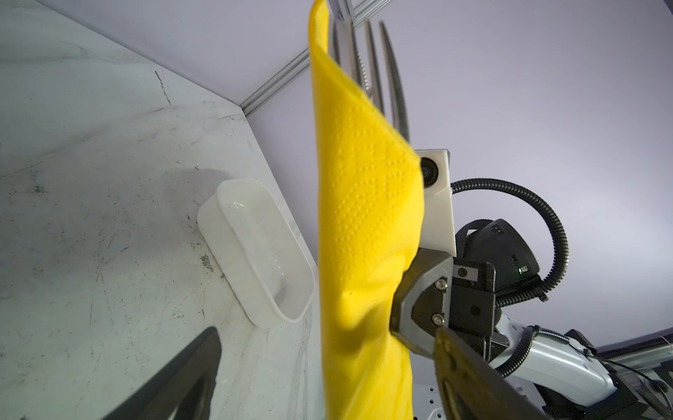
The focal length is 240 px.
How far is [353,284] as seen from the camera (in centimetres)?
7.4

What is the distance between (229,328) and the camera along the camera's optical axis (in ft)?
1.116

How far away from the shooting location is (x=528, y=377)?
276mm

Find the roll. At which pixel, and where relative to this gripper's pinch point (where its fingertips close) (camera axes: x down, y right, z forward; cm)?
(364, 218), offset (-4.8, 1.0, -2.7)

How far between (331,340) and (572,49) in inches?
31.64

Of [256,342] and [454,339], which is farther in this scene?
[256,342]

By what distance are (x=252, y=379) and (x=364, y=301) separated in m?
0.344

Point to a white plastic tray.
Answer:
[255, 254]

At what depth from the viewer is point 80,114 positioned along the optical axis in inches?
11.54

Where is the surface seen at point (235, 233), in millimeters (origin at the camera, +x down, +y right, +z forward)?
(35, -136, 341)

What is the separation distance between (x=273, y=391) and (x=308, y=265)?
20.3 cm

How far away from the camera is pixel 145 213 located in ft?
1.019

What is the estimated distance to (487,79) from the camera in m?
0.587

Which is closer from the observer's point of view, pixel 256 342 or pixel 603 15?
pixel 256 342

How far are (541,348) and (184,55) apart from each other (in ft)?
2.512

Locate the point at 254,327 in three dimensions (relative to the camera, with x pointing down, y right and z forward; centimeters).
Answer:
(18.1, -12.2, 38.3)

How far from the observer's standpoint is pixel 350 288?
0.243 feet

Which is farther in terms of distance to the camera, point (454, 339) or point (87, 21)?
point (87, 21)

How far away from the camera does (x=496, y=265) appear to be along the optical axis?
8.39 inches
